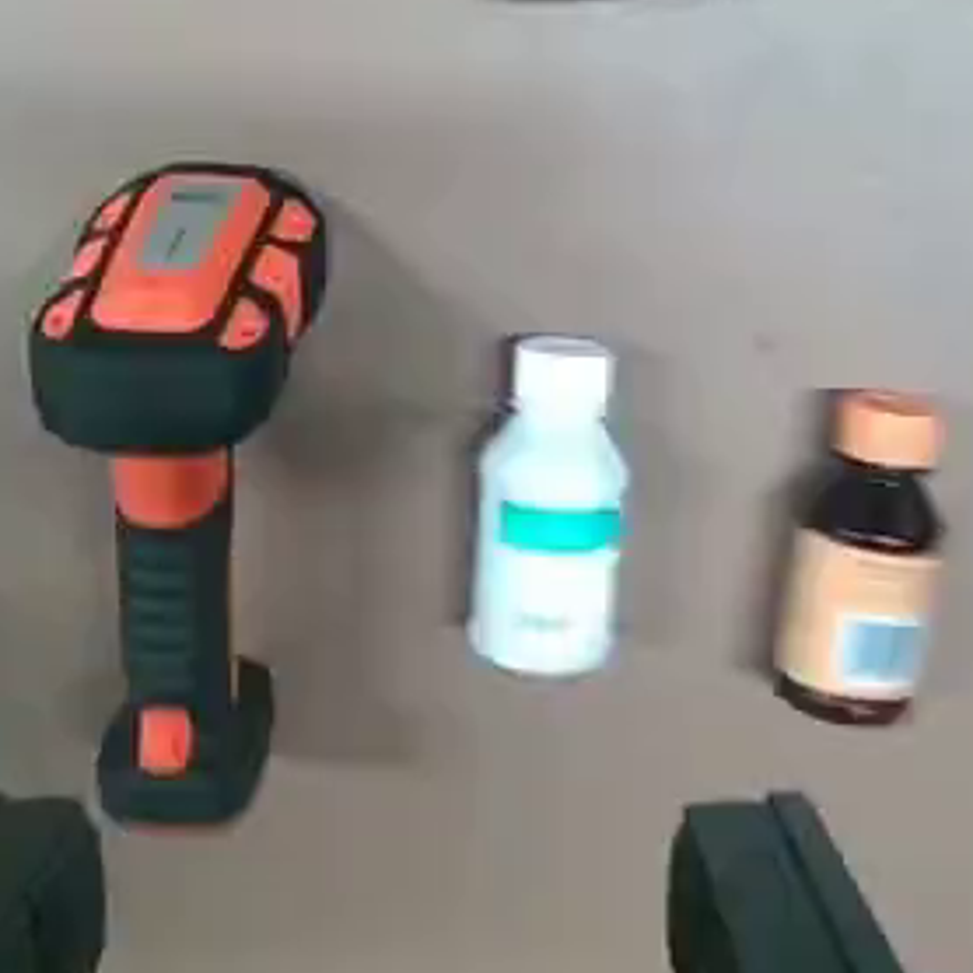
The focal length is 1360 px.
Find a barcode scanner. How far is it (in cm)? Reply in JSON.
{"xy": [180, 309], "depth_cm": 35.2}
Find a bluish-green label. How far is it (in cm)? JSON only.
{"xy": [523, 526], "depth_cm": 41.0}
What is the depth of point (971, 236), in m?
0.419
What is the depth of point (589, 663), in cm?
42.1
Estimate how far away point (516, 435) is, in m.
0.416
